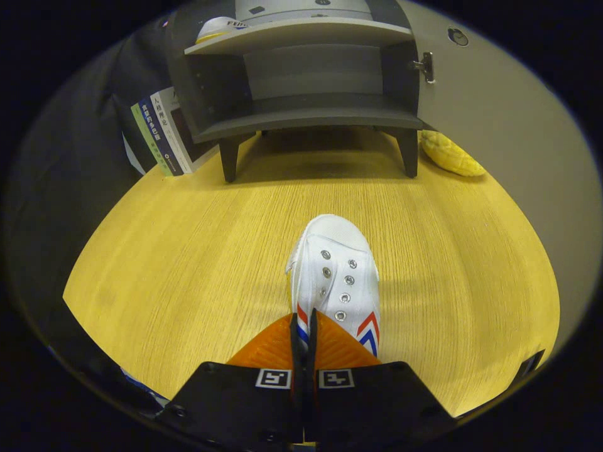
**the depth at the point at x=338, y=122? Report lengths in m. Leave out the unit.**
0.226

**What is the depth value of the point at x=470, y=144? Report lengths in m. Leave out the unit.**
0.137

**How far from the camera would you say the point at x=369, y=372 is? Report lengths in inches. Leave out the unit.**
2.3

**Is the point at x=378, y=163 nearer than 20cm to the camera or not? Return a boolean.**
False

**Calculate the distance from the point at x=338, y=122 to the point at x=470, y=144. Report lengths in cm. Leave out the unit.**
16.0

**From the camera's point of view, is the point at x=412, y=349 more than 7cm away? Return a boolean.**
True

